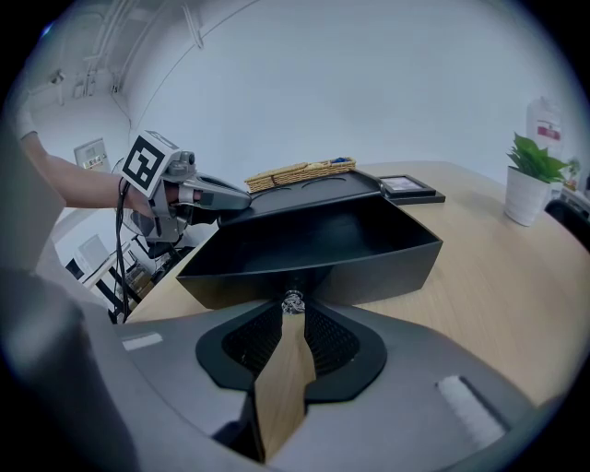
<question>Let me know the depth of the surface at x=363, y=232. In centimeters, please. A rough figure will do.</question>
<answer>approximately 18 centimeters</answer>
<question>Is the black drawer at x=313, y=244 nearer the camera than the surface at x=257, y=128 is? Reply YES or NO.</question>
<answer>YES</answer>
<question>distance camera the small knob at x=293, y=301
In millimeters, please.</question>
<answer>approximately 104 millimeters</answer>
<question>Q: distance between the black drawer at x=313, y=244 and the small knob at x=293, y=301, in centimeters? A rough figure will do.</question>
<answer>approximately 10 centimeters</answer>
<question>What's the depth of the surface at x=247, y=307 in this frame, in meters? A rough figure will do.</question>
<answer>approximately 0.08 meters</answer>
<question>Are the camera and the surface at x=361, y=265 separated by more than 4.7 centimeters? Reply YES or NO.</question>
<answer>YES</answer>
